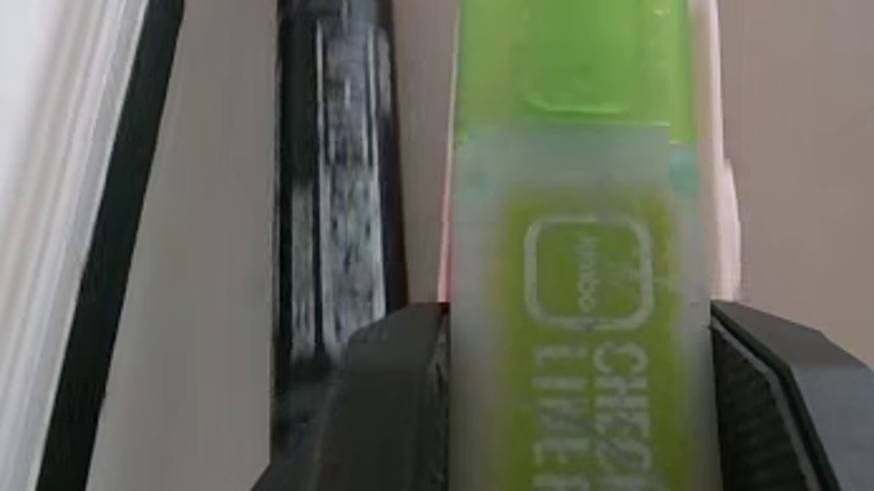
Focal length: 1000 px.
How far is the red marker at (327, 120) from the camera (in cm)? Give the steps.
Physical span ~ 1.6 cm
Edges: (278, 120), (396, 121)
Span in pixels = sqrt((396 - 278)**2 + (121 - 120)**2) = 118 px
Depth = focal length * physical span / span in pixels = 1000 * 1.6 / 118 = 13.6 cm
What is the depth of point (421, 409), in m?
0.075
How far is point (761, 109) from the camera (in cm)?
15.4
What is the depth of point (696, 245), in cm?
9.0
